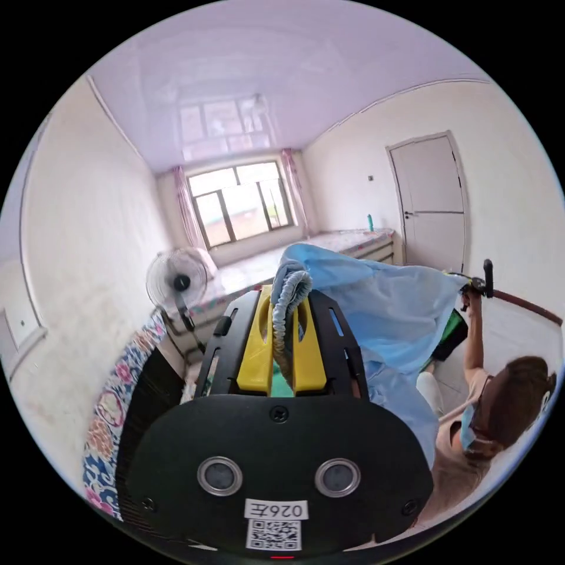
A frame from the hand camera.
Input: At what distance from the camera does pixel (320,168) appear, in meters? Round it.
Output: 3.95 meters
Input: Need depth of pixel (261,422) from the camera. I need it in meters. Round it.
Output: 0.04 meters
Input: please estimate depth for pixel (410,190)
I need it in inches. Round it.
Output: 91 inches
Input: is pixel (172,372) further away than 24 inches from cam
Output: yep
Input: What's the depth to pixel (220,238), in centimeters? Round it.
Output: 433 centimeters
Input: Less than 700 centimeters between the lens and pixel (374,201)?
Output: yep
